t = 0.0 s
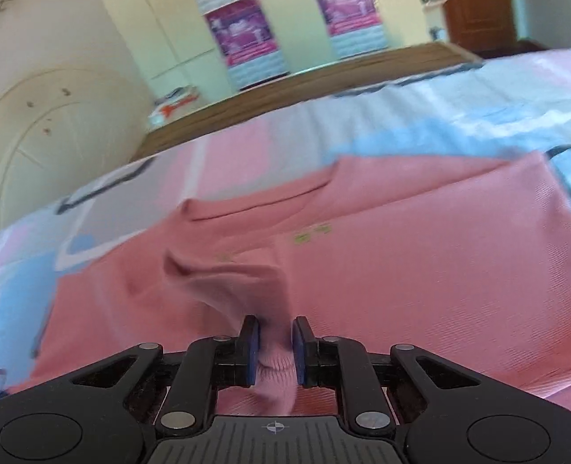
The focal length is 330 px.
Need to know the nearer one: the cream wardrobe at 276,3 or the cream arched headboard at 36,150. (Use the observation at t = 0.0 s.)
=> the cream arched headboard
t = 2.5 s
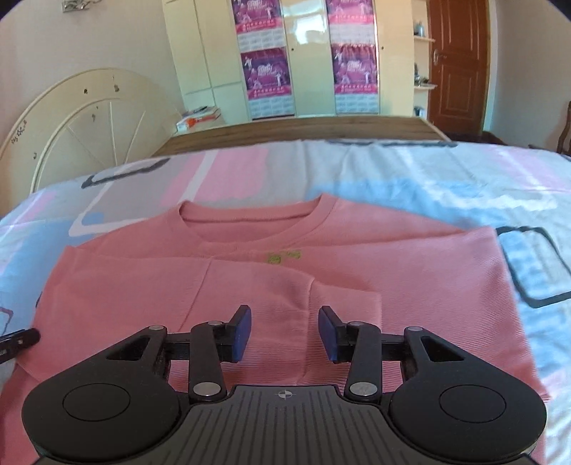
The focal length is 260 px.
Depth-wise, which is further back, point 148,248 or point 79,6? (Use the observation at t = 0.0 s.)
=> point 79,6
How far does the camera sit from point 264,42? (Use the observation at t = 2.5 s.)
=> approx. 171.8 centimetres
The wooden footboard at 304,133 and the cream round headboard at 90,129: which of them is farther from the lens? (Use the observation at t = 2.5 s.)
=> the wooden footboard
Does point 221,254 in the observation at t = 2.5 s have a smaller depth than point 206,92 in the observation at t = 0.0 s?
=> yep
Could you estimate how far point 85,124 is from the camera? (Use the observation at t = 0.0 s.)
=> approx. 140.6 centimetres
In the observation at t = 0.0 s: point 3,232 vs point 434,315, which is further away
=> point 3,232
